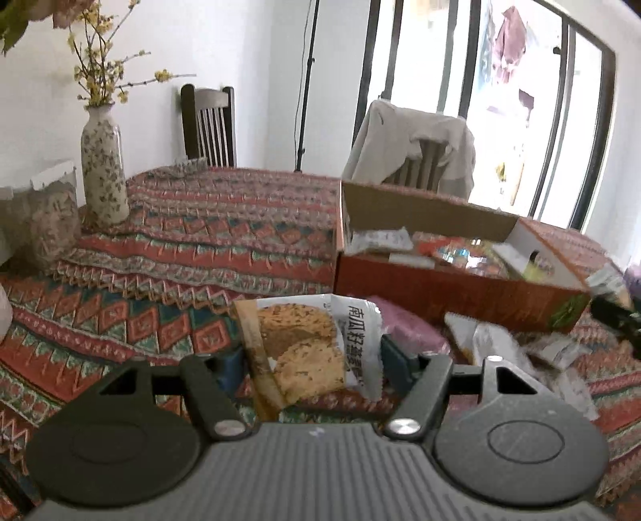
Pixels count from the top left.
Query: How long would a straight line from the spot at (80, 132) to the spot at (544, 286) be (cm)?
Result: 72.6
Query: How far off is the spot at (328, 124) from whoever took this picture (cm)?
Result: 177.5
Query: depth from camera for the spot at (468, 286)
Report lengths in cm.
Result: 24.8
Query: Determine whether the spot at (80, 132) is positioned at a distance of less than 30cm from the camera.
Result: No
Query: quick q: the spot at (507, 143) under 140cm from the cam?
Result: No
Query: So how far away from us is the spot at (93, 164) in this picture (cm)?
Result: 32.9
